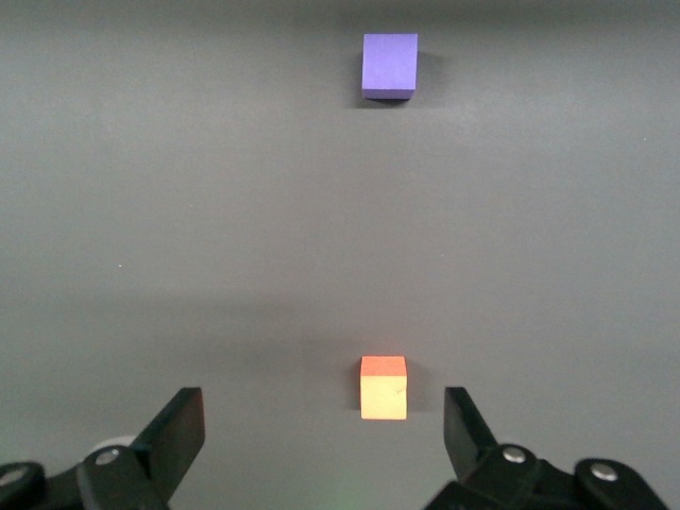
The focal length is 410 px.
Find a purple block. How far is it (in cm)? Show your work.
Position in the image: (390, 53)
Edges: (362, 66), (415, 66)
Apparent size = 415 - 362 = 53 px
Real size ≈ 6.1 cm
Depth = focal length × real size / apparent size = 410 × 6.1 / 53 = 47.2 cm
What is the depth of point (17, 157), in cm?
58.3
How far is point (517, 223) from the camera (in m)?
0.546
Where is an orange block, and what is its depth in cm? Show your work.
Position in the image: (384, 372)
Edges: (383, 356), (383, 419)
Apparent size = 419 - 356 = 63 px
Real size ≈ 8.3 cm
Depth = focal length × real size / apparent size = 410 × 8.3 / 63 = 54.0 cm
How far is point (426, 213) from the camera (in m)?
0.552
